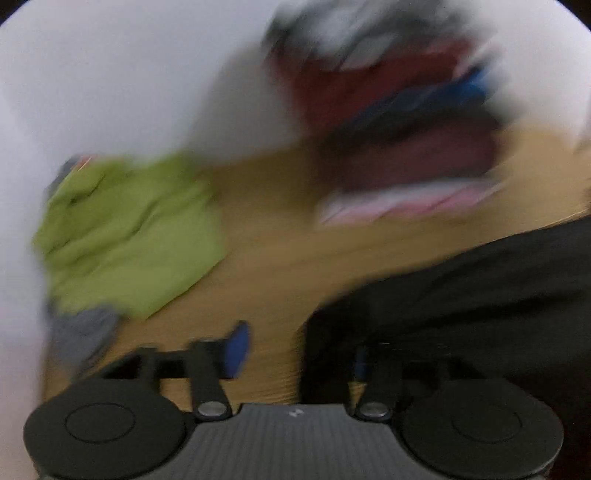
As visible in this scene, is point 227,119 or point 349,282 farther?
point 227,119

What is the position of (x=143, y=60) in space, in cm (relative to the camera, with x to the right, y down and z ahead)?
(-29.1, -37.8, 36.6)

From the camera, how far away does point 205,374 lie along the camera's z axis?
7.7 cm

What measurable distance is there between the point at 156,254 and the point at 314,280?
0.784 ft

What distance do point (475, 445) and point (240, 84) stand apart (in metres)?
0.58

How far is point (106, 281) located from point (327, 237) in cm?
34.8

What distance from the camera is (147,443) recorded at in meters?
0.04

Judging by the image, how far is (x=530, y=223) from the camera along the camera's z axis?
33.0cm

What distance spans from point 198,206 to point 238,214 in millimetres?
74

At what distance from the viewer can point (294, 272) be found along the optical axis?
354mm

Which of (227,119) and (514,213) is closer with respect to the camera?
(514,213)

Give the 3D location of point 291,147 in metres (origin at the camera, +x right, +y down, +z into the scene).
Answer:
(-0.009, -0.221, 0.520)

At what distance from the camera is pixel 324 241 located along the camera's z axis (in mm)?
376

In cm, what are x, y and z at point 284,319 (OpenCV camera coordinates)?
(-1.4, 6.9, 31.8)

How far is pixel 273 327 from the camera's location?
1.030 feet

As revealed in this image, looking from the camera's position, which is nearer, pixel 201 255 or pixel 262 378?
pixel 262 378

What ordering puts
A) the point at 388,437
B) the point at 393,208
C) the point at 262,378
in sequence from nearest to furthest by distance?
the point at 388,437, the point at 262,378, the point at 393,208

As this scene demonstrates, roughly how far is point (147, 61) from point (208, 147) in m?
0.24

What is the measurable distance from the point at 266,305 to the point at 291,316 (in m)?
0.04

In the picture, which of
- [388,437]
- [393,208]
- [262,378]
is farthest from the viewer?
[393,208]

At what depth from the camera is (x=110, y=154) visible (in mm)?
492

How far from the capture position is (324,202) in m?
0.42

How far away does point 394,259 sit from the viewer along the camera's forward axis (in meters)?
0.34
